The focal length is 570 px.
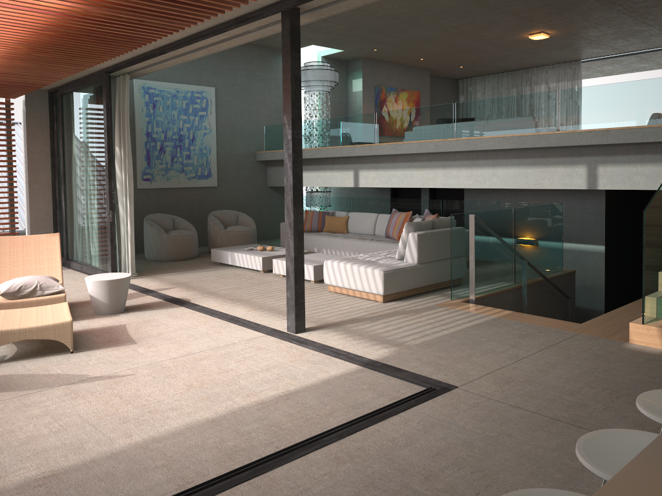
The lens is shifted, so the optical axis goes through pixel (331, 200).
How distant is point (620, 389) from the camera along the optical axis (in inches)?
148

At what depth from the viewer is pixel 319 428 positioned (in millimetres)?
3304

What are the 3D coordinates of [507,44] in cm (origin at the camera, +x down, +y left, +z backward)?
(-349, -394, -1278)

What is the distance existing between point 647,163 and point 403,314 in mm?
3704

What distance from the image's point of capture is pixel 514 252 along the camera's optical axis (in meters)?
7.00

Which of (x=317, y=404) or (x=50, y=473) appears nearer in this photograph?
(x=50, y=473)

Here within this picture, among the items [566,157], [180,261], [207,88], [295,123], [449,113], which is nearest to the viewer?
[295,123]

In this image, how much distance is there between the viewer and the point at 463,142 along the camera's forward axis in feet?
28.2

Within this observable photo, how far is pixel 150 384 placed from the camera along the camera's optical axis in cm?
404

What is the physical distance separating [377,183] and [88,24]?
248 inches

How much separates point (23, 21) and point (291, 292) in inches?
127

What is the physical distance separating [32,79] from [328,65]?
694 centimetres

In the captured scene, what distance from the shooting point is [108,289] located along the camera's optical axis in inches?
237

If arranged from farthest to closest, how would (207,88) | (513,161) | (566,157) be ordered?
(207,88) > (513,161) > (566,157)

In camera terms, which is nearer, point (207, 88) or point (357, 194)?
point (207, 88)

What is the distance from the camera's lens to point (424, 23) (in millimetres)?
10907

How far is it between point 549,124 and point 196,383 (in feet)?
19.4

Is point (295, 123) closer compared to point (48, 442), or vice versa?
point (48, 442)

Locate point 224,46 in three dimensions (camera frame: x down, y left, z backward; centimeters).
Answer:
(-178, 124, -664)

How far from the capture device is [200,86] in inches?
457

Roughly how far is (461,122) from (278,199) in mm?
5408

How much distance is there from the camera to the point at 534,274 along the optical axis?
25.4ft

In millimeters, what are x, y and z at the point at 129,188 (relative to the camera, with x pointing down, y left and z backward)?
(-172, 2927, -8303)
